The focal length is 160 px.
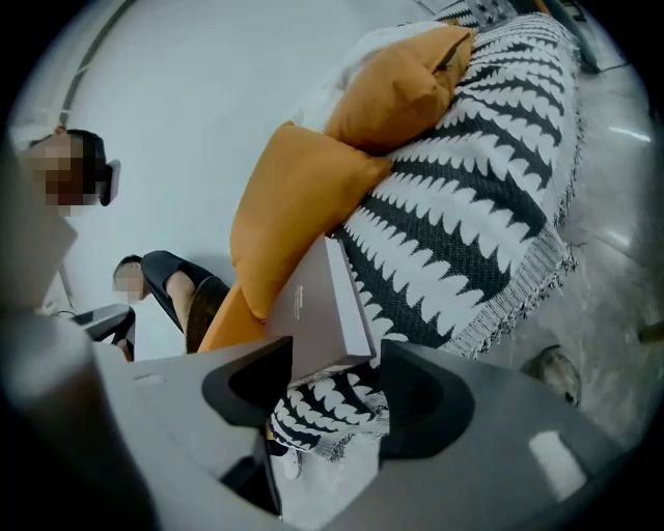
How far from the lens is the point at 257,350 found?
0.075m

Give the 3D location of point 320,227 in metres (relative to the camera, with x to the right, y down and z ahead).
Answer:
(-0.021, -0.055, 0.237)

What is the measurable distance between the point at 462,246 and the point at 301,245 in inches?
8.61

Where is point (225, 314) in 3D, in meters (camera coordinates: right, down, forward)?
(-0.286, 0.137, 0.355)

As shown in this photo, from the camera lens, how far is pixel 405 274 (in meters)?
0.119

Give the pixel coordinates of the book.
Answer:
[321,306]

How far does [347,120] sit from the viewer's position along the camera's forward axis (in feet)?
0.646

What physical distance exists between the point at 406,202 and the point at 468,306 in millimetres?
112

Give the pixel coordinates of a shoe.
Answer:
[555, 368]

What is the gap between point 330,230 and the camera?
24.3cm

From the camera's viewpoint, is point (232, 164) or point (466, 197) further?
point (232, 164)

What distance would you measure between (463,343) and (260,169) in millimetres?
458

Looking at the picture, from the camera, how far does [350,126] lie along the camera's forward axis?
197mm

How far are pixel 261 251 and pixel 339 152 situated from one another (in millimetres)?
222

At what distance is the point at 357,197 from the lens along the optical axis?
0.687 feet

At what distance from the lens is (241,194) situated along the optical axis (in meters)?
0.558

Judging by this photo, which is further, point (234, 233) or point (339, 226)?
point (234, 233)

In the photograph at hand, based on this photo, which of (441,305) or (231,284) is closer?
(441,305)

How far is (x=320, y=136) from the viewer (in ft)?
0.770
